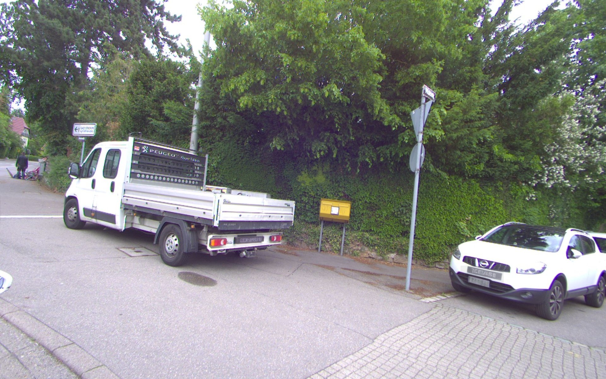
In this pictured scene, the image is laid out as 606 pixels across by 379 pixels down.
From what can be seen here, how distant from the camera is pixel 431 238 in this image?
8.88 metres

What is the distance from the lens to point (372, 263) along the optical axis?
28.0ft

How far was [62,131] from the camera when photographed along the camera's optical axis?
17224mm

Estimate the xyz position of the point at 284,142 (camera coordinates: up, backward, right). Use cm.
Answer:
(139, -804, -51)

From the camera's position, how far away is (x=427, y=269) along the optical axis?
350 inches

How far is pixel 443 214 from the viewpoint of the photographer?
893 cm

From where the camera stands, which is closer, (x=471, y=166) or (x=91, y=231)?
(x=91, y=231)

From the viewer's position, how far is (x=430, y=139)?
25.5 ft

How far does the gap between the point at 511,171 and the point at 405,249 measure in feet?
12.4

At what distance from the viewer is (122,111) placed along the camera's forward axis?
11.2 metres

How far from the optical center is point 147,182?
6861 mm

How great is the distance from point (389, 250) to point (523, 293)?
3917 mm

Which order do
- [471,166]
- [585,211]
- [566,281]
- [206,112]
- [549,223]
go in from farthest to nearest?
[585,211] > [549,223] > [206,112] > [471,166] > [566,281]

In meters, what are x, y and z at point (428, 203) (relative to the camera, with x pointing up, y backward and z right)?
(-0.14, -8.82, 3.52)

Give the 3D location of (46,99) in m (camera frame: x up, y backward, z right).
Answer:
(4.88, -16.06, -13.28)

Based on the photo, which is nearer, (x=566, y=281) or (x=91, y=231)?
(x=566, y=281)

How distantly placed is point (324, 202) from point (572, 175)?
8970 millimetres

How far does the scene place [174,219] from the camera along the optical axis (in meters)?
5.41

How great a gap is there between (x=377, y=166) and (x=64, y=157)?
52.3ft

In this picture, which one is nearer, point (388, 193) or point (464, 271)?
point (464, 271)

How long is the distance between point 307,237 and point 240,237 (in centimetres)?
319

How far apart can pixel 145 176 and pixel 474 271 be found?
6880mm

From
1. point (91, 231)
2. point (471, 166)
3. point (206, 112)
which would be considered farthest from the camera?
point (206, 112)
